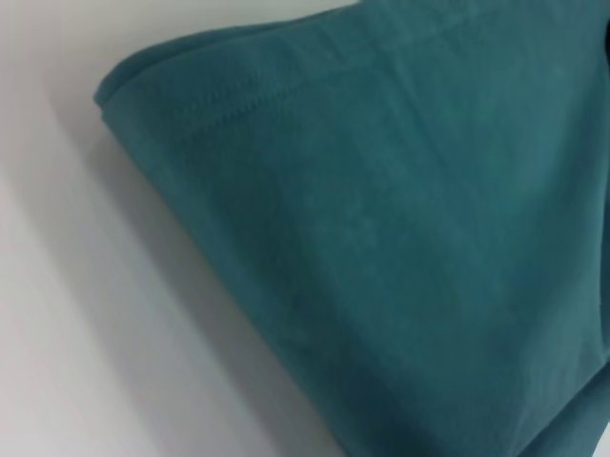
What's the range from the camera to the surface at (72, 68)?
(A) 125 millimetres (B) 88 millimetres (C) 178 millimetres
C
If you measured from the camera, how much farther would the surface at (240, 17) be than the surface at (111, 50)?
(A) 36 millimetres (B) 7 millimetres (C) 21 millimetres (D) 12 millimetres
A
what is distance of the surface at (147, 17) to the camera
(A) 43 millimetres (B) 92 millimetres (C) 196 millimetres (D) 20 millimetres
C
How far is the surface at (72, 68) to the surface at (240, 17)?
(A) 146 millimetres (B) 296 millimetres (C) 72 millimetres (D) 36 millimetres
C
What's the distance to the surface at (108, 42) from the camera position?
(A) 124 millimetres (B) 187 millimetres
B
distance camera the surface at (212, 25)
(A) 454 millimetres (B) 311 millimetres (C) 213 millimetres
C
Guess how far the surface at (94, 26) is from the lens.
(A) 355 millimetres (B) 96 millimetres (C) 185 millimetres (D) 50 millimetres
C
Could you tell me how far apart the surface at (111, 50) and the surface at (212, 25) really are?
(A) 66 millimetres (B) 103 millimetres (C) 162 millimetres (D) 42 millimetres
D
